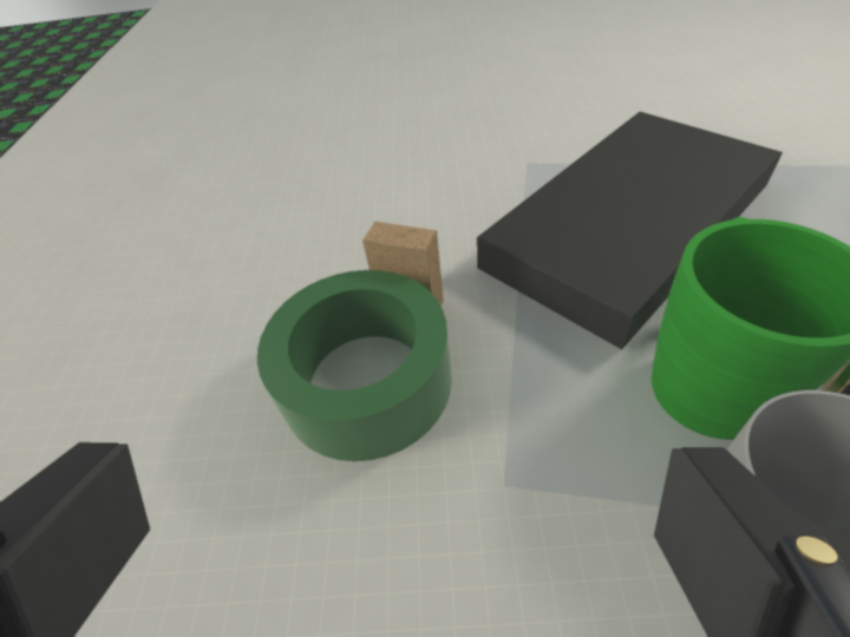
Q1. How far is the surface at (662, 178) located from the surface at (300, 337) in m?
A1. 0.301 m

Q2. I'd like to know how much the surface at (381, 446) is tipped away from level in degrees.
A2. 90 degrees

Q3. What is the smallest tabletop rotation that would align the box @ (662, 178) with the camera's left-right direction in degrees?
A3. 45 degrees

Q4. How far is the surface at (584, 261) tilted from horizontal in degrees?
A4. 0 degrees

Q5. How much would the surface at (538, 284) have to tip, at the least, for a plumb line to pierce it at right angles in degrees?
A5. 90 degrees

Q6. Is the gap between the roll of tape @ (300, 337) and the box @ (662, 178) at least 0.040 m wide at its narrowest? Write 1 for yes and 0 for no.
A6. 1

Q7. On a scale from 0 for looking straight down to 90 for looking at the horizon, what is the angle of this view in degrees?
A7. 42 degrees

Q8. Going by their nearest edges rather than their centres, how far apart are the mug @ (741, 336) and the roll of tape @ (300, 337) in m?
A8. 0.116 m

